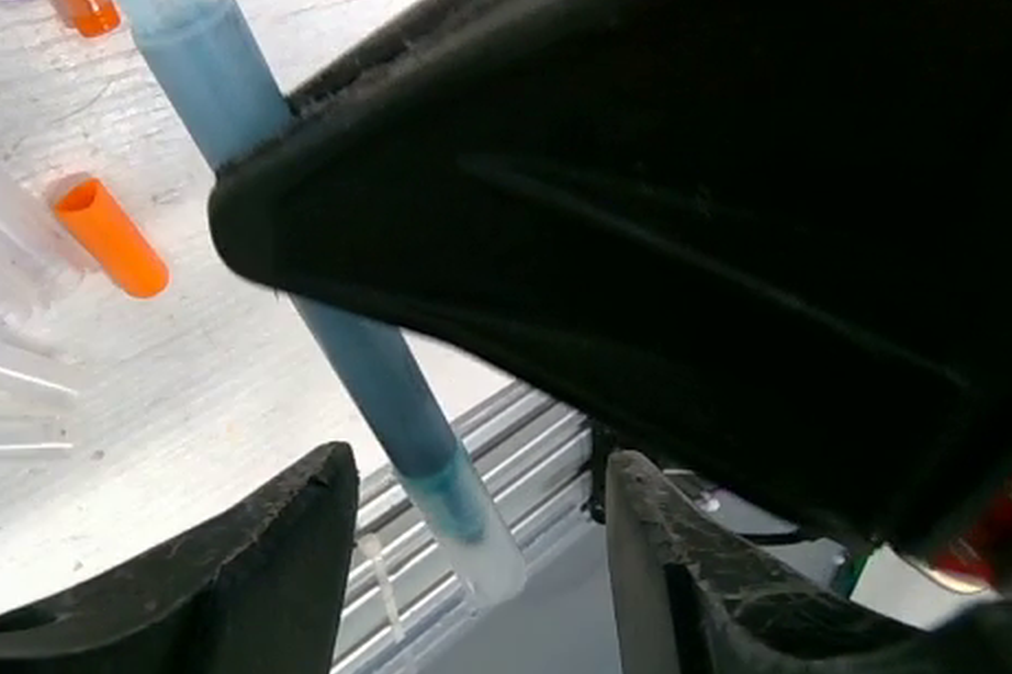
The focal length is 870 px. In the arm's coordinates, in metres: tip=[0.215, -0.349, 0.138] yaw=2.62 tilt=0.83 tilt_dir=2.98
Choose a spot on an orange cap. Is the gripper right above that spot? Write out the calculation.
Orange cap: pixel (88, 209)
Going straight down, the gripper lands at: (477, 467)
Offset right in the image ≈ -0.014 m
Offset up in the image ≈ 0.016 m
Image right, in the arm's axes = (cos(yaw), sin(yaw)) = (cos(2.62), sin(2.62)) = (-0.867, 0.498)
Image up, in the arm's axes = (-sin(yaw), cos(yaw)) = (-0.498, -0.867)
Move = offset right × image right + offset up × image up = -0.014 × (-0.867, 0.498) + 0.016 × (-0.498, -0.867) = (0.004, -0.021) m
Target = tip + move = (0.215, -0.349) + (0.004, -0.021) = (0.219, -0.370) m
Length of the move = √(0.004² + (-0.021)²) = 0.021 m
Lined up (within 0.02 m)? 0.021 ≥ 0.02, so no
